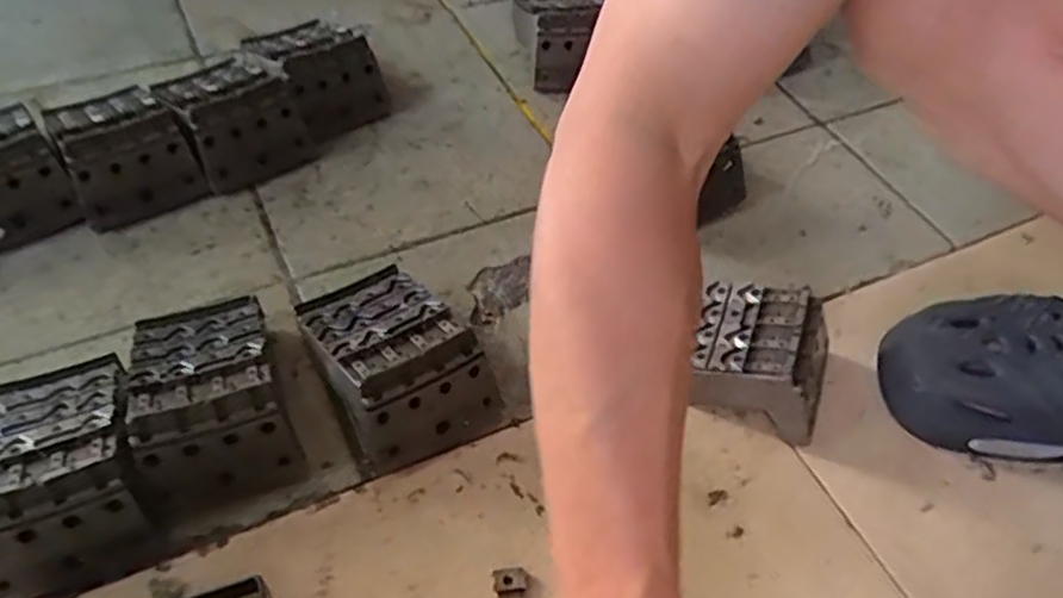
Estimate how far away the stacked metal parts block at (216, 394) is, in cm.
49.7
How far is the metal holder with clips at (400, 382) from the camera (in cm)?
52.7
